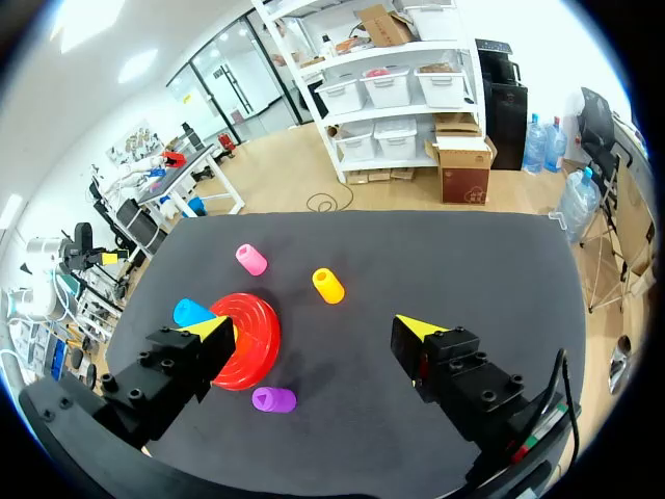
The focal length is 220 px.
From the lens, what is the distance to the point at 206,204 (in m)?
2.631

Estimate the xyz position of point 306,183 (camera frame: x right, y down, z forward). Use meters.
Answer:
(-0.133, -0.560, 2.022)

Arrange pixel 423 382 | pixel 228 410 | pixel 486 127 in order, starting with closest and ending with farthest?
pixel 423 382
pixel 228 410
pixel 486 127

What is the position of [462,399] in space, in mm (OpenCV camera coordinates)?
(42, 46, 42)

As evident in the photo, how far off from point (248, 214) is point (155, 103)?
4642mm

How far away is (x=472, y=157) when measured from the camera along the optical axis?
0.995m

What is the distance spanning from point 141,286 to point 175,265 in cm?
22.0

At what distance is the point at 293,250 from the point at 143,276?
0.667 meters

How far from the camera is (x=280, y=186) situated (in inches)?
85.45

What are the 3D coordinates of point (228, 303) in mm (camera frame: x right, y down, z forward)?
(-166, 108, 363)

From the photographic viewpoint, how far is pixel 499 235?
10.61 inches

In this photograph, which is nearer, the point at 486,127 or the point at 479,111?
the point at 479,111

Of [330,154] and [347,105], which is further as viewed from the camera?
[330,154]

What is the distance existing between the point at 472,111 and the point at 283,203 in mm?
1702

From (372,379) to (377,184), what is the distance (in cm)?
159.6

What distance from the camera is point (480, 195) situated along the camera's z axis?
3.721 ft

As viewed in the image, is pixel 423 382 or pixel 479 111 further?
pixel 479 111

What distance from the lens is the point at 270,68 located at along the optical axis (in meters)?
2.531

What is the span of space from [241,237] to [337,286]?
311 mm

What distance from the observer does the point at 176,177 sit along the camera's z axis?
143.9 centimetres

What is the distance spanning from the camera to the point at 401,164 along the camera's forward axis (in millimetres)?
1496

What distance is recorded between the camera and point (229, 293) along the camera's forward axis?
1.353 feet

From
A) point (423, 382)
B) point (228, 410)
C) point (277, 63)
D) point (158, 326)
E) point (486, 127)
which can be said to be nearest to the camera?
point (423, 382)
